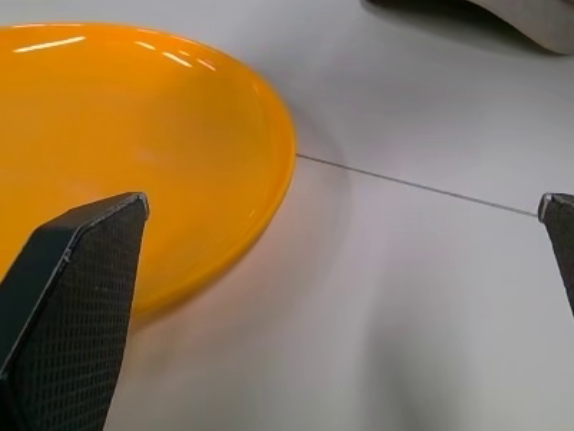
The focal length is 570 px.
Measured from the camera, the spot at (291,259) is 221 millimetres away.
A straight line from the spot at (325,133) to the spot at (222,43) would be 113 millimetres long.
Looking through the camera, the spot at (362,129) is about 295 millimetres away.
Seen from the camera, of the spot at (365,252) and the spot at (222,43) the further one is the spot at (222,43).
